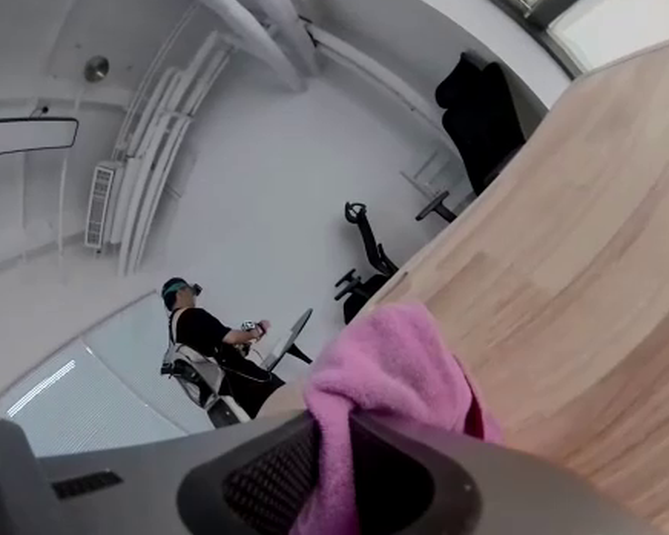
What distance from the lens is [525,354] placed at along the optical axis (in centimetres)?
13.0

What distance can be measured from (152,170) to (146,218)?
53.2 centimetres

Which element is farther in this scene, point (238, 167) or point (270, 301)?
point (270, 301)

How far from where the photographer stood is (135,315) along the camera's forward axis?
2067 millimetres

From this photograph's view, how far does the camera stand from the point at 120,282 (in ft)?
7.129

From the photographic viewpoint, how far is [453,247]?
36.1 cm

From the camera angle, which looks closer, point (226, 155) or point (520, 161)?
point (520, 161)

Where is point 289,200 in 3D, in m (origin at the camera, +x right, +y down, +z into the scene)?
(-0.420, -0.637, 2.149)

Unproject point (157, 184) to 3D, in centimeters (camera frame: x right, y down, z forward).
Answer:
(-177.8, -88.8, 200.1)

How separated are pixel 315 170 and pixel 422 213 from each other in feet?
3.943

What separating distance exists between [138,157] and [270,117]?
4.190 ft

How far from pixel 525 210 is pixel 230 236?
2.510 metres

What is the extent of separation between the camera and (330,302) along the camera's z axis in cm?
235.7

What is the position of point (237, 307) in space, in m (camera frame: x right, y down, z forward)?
(-1.150, 0.453, 2.590)

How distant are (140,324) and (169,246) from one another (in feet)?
3.312

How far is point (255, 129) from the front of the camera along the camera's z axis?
201.5cm

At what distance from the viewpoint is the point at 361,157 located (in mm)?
1934

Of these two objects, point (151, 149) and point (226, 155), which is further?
point (226, 155)

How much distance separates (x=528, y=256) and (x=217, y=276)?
110.14 inches

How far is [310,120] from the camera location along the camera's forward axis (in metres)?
1.916

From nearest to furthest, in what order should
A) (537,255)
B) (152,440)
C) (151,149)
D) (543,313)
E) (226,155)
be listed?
(543,313) < (537,255) < (152,440) < (151,149) < (226,155)

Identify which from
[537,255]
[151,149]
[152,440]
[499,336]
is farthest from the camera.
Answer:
[151,149]

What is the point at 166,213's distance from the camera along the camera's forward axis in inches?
96.11
